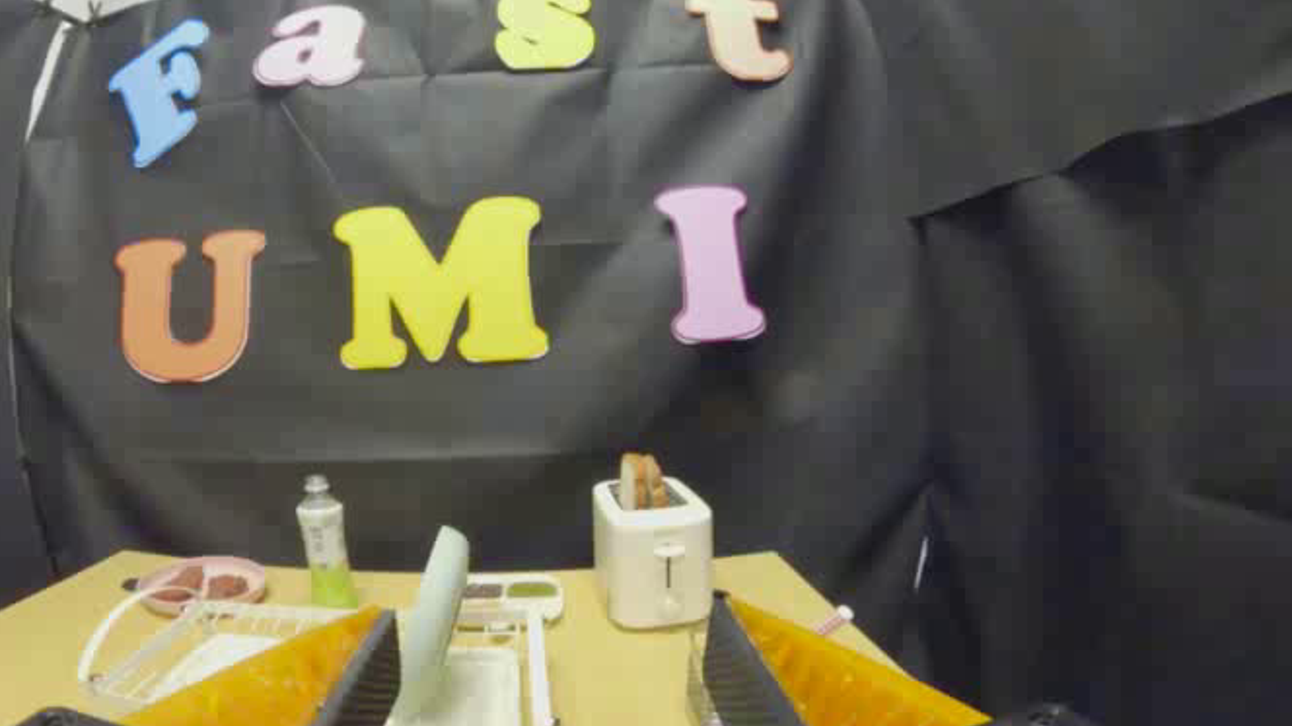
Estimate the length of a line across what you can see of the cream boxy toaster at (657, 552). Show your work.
Actual size: about 13.6 cm
Edge pixels: (595, 556), (712, 550)
Size in the image = sqrt((712 - 595)^2 + (556 - 550)^2) = 117 px
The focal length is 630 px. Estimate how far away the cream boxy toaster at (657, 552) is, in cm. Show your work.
Depth = focal length * actual size / size in the image = 630 * 13.6 / 117 = 73.2 cm
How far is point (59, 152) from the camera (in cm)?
90.9
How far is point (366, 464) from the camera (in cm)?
100.8
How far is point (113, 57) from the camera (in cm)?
94.1
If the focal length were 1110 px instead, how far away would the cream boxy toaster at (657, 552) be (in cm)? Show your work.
Depth = focal length * actual size / size in the image = 1110 * 13.6 / 117 = 129.0 cm
